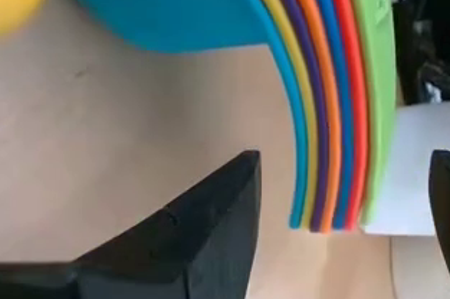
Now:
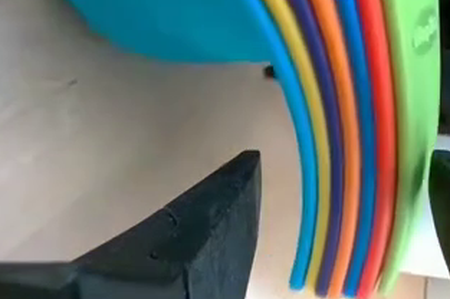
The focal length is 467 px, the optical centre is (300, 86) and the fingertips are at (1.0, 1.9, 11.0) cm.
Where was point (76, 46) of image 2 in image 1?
[84, 40]
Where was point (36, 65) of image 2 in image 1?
[51, 59]
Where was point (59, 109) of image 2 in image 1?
[73, 100]
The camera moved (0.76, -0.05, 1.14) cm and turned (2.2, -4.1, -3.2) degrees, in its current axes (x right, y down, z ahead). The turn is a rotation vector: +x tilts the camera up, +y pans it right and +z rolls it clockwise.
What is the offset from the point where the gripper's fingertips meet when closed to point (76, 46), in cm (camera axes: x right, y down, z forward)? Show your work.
Match in image 1: (84, 40)
Lens distortion: small
With the camera's turn undone = (84, 40) rotated by (-2.2, 4.1, 3.2) degrees = (126, 48)
Parallax in x = 126 - 76 = 50 px
Pixels from centre = 126 - 300 = -174 px
Depth = (focal length * move right - pixels from centre * move ahead) / parallax = (467 * 0.76 - (-174) * 1.14) / 50 = (354.92 - (-198.36)) / 50 = 553.28 / 50 = 11.1 cm
Right of the camera = (x - centre x) * depth / focal length = (76 - 300) * 11.1 / 467 = -5.3 cm
Down from the camera = (y - centre y) * depth / focal length = (46 - 86) * 11.1 / 467 = -1.0 cm
Offset = (right, down, depth) - fingertips = (-5.3, -1.0, 11.1) - (1.0, 1.9, 11.0) = (-6.3, -2.9, 0.1) cm
Between the fingers? no
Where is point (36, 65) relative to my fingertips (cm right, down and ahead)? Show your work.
Match in image 1: (51, 59)
Lens distortion: small
With the camera's turn undone = (51, 59) rotated by (-2.2, 4.1, 3.2) degrees = (94, 65)
Parallax in x = 94 - 36 = 58 px
Pixels from centre = 94 - 300 = -206 px
Depth = (focal length * move right - pixels from centre * move ahead) / parallax = (467 * 0.76 - (-206) * 1.14) / 58 = (354.92 - (-234.84)) / 58 = 589.76 / 58 = 10.2 cm
Right of the camera = (x - centre x) * depth / focal length = (36 - 300) * 10.2 / 467 = -5.8 cm
Down from the camera = (y - centre y) * depth / focal length = (65 - 86) * 10.2 / 467 = -0.5 cm
Offset = (right, down, depth) - fingertips = (-5.8, -0.5, 10.2) - (1.0, 1.9, 11.0) = (-6.8, -2.4, -0.8) cm
Between the fingers? no
